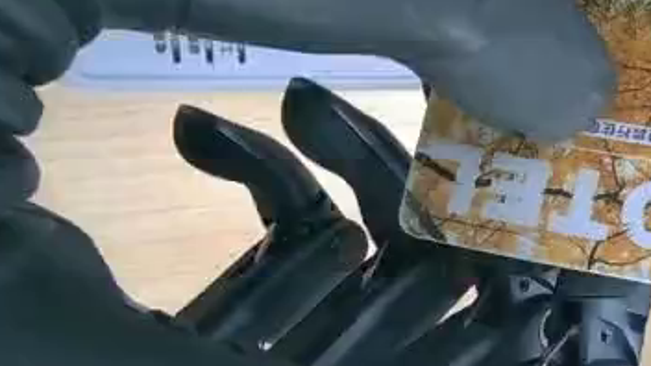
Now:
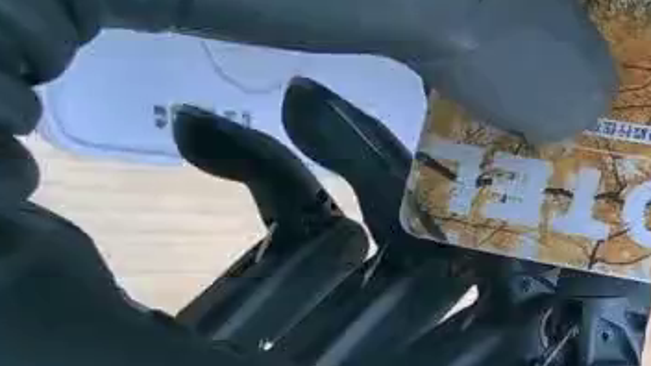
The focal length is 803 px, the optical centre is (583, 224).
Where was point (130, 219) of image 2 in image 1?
[129, 165]
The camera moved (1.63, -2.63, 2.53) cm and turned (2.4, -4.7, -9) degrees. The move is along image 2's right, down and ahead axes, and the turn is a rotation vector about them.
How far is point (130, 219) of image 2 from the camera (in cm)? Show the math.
Same point in image 1: (129, 165)
Lens distortion: small
Corrected for the turn = (129, 165) rotated by (-2.4, 4.7, 9) degrees = (225, 138)
Disparity in x = 225 - 130 = 95 px
Pixels from centre = 225 - 583 = -358 px
Depth = (focal length * move right - pixels from centre * move ahead) / disparity = (803 * 1.63 - (-358) * 2.53) / 95 = (1308.89 - (-905.74)) / 95 = 2214.63 / 95 = 23.3 cm
